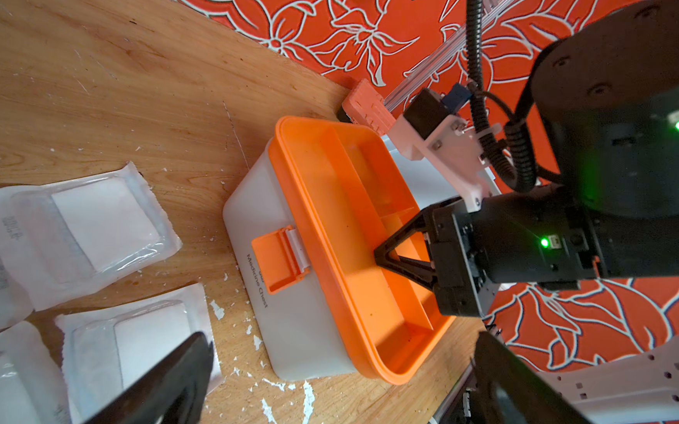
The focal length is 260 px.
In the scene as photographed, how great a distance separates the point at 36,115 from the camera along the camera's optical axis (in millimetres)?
240

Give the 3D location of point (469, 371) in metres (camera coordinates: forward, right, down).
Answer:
(0.531, 0.260, 0.295)

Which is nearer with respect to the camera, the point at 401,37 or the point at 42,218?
the point at 42,218

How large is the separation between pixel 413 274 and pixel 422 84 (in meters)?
0.782

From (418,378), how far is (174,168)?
0.454 metres

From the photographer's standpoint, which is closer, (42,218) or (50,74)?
(42,218)

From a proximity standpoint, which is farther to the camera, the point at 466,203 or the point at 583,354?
the point at 583,354

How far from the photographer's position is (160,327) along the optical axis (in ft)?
0.776

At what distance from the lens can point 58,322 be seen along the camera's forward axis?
0.188m

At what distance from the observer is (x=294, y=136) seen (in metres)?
0.268

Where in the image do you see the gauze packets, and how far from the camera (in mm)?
(100, 229), 234 mm

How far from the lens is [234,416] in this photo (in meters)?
0.249

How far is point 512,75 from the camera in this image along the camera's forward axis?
2.176 ft

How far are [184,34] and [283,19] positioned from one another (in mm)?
222

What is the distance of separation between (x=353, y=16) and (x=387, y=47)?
0.155 m

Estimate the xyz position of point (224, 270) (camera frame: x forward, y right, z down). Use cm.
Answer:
(29.6, -12.7, 6.0)

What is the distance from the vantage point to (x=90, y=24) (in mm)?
308

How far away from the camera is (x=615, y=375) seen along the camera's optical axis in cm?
32.9
